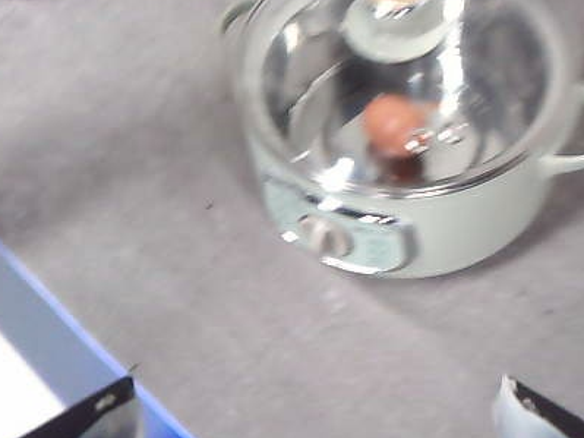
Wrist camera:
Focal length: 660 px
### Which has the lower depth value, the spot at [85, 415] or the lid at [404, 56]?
The spot at [85, 415], it seems.

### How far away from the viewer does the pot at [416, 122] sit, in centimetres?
It's roughly 44.7 cm from the lens.

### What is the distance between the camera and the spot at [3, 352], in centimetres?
Roughly 54.9 cm from the viewpoint.

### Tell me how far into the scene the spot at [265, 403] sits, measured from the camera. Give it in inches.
Roughly 19.5 in from the viewpoint.

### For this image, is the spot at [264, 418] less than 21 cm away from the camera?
No.

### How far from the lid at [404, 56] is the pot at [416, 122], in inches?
Close to 1.7 in.

